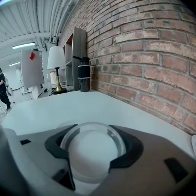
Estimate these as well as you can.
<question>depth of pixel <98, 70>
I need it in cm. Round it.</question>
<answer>That's 41 cm.</answer>
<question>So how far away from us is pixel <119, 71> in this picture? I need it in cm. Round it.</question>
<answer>It's 29 cm away.</answer>
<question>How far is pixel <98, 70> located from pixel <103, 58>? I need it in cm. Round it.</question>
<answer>The distance is about 10 cm.</answer>
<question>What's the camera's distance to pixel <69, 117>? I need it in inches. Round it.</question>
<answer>It's about 7 in away.</answer>
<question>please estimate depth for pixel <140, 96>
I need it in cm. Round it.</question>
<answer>Roughly 24 cm from the viewpoint.</answer>
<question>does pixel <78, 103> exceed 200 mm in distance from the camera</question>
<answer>Yes.</answer>
